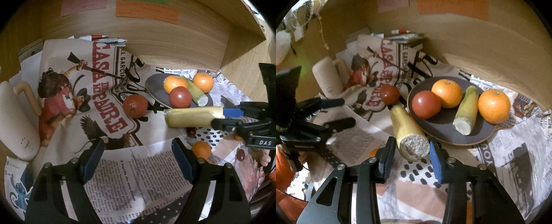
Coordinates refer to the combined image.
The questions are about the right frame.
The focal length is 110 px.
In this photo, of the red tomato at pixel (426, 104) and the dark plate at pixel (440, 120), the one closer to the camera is the red tomato.
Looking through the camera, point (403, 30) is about 0.273 m away.
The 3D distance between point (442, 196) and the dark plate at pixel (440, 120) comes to 0.128 m.
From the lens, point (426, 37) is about 0.271 m away.
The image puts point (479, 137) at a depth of 0.147 m.
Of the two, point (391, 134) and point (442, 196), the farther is point (391, 134).
